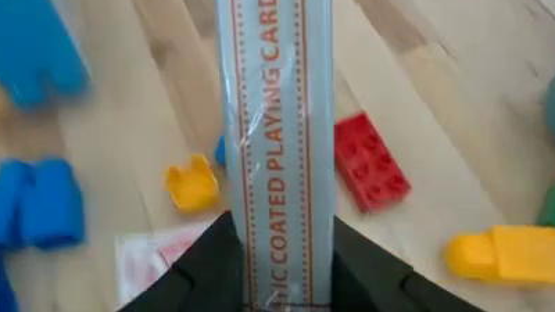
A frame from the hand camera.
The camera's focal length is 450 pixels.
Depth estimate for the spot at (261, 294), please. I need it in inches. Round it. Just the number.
3
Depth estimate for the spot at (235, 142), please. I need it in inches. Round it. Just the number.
3
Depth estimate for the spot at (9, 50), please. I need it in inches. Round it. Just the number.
12
